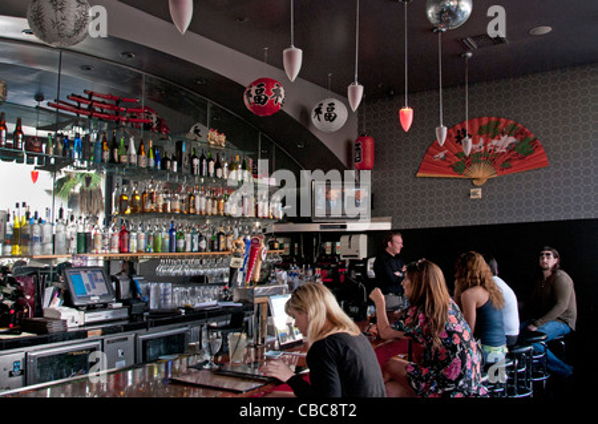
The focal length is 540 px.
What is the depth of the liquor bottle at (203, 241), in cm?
637.9
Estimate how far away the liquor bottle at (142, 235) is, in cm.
567.2
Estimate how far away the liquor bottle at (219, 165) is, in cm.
650.8
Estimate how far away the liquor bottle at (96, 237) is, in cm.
524.2
